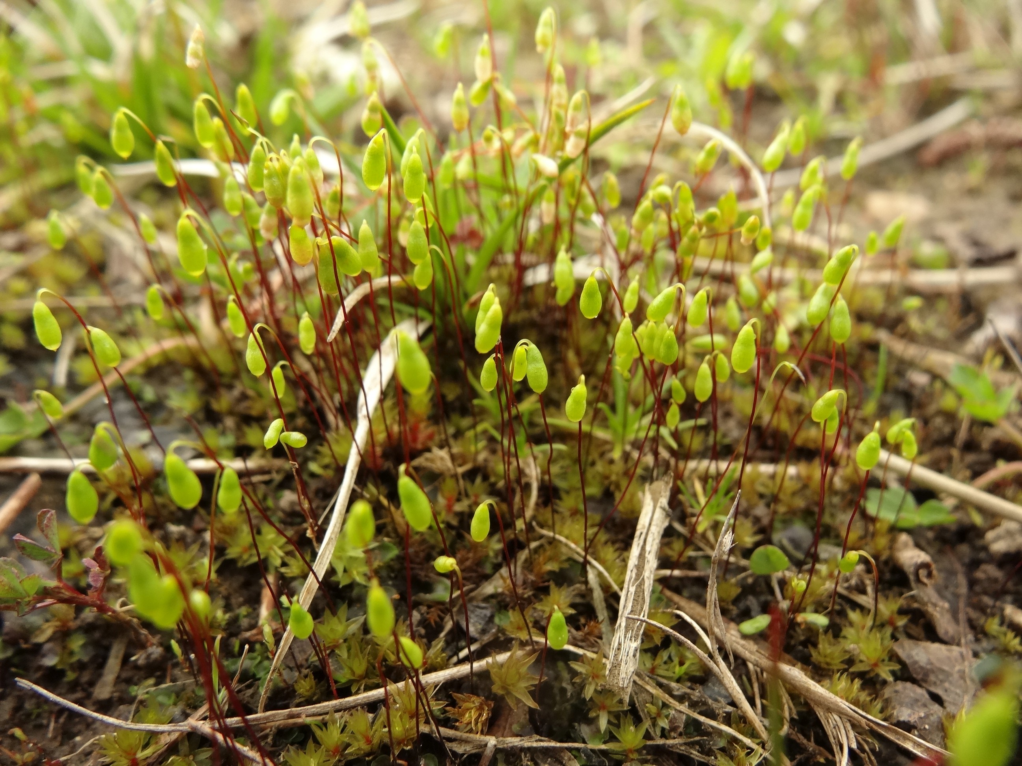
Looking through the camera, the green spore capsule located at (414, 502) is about 3.4 cm away.
